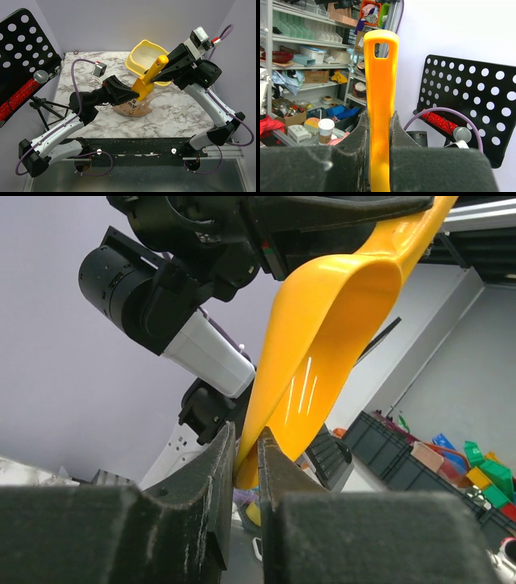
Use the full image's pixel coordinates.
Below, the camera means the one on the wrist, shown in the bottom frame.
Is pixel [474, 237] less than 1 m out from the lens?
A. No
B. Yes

A

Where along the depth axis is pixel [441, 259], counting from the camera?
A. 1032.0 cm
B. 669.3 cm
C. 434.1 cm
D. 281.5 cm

D

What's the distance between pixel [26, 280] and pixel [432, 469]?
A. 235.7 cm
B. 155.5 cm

A

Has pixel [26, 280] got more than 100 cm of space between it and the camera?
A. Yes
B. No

B

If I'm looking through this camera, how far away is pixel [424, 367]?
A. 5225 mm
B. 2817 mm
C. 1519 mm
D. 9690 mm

B

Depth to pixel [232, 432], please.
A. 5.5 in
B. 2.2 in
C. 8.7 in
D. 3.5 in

A

